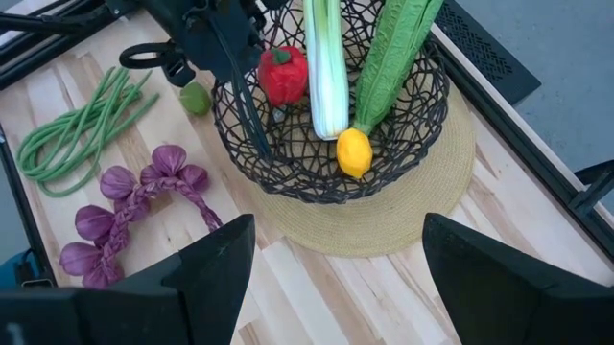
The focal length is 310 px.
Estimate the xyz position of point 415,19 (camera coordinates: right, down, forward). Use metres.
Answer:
(0.132, -0.192, 0.382)

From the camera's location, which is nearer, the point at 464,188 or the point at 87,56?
the point at 464,188

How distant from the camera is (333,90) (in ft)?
1.433

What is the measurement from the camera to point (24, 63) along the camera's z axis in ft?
2.027

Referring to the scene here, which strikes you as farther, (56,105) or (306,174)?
(56,105)

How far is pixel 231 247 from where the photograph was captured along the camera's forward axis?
3.25 inches

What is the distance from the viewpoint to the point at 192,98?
51.4 cm

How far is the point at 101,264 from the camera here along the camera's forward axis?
0.453 metres

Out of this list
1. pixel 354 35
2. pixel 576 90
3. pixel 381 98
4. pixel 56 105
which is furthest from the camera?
pixel 576 90

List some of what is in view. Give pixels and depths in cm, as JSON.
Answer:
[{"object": "green leafy stalks", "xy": [393, 57], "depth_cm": 40.6}, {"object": "lemon", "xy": [354, 151], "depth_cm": 43.1}]

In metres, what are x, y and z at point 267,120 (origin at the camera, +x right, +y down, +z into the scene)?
(-0.070, -0.090, 0.519)

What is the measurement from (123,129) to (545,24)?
1.702 meters

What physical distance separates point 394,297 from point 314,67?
0.345 metres

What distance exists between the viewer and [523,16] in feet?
4.539

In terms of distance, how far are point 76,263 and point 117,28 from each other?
468mm

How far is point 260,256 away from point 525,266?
43.9cm

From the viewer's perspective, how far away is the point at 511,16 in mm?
1390

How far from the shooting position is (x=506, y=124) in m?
0.471
